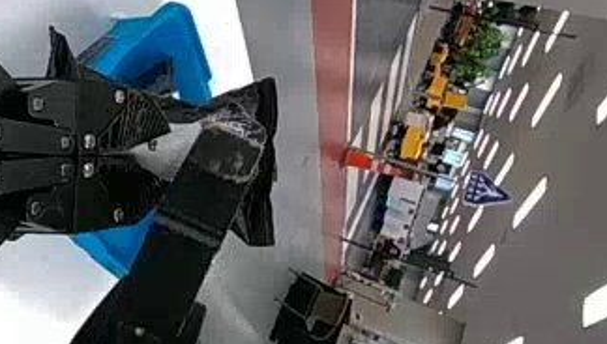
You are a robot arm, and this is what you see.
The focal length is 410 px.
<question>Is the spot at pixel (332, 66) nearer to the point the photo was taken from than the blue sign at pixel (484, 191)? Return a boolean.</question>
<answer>true</answer>
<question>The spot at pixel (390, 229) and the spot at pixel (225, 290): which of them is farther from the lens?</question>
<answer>the spot at pixel (390, 229)</answer>
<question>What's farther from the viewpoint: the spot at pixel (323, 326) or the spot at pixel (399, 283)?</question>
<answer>the spot at pixel (399, 283)</answer>
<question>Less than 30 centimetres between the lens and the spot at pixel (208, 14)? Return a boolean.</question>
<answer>false</answer>
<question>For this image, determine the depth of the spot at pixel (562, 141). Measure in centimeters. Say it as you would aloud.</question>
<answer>five hundred forty-one centimetres</answer>
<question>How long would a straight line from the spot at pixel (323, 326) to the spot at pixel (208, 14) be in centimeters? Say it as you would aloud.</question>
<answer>four hundred nineteen centimetres</answer>
